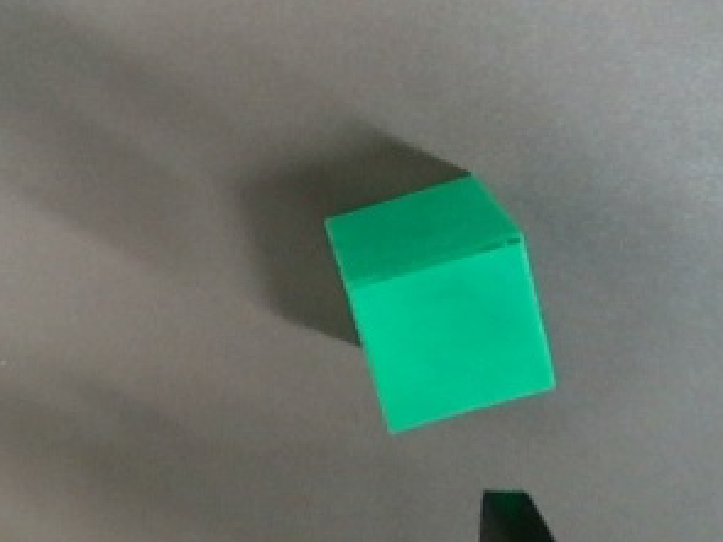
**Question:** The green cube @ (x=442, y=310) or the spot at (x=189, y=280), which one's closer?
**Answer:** green cube @ (x=442, y=310)

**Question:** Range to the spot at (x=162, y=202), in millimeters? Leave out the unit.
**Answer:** 191

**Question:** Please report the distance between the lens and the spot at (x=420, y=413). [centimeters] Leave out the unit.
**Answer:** 17.7

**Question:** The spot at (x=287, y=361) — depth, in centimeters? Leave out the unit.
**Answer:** 21.1

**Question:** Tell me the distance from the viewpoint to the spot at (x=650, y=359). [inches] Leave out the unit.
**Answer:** 8.8

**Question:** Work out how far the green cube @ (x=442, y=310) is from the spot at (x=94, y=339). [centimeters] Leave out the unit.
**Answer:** 7.9

